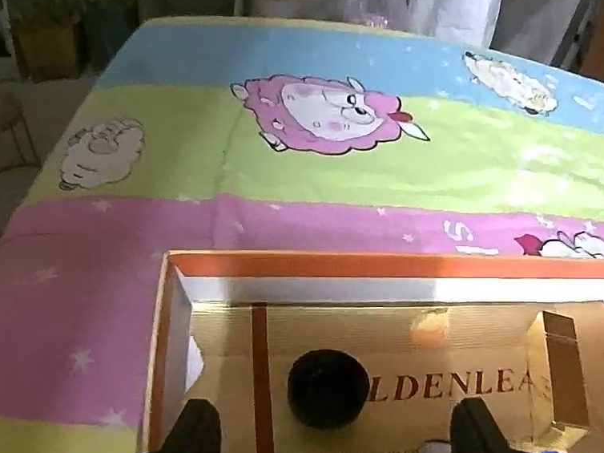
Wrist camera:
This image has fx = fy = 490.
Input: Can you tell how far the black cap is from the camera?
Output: 7 in
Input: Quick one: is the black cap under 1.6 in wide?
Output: yes
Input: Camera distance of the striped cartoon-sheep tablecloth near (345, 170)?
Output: 11 in
